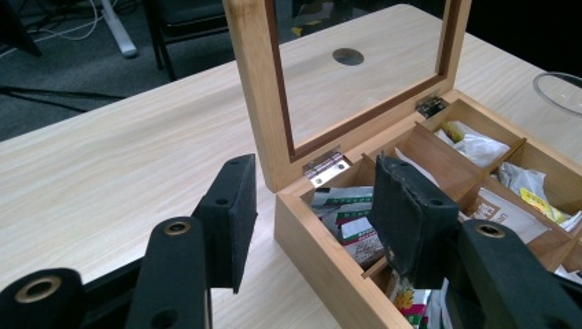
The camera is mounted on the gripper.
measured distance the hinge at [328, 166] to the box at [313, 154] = 1.8 centimeters
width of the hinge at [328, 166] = 1.9 centimeters
